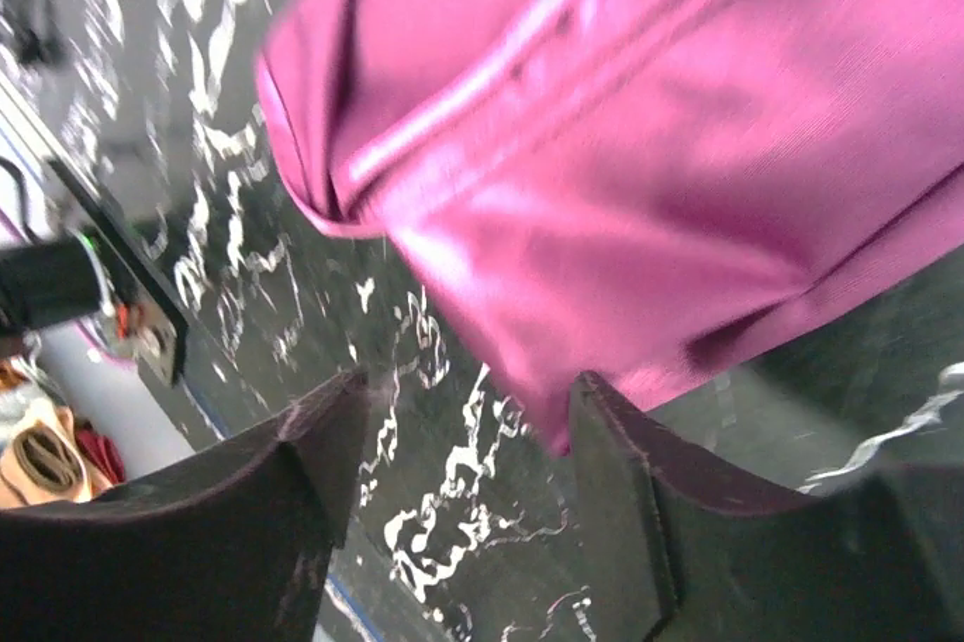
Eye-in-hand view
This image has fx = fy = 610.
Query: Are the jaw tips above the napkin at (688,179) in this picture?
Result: no
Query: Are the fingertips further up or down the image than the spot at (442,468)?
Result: up
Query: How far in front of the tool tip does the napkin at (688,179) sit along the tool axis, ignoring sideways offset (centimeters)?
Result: about 4.3 cm
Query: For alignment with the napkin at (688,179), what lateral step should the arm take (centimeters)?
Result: 5.8 cm to the right
